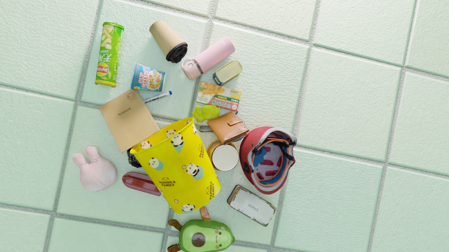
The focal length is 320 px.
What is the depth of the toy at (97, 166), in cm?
111.6
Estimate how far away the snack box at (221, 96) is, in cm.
118.6
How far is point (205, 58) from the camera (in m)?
1.132
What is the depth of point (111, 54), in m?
1.077
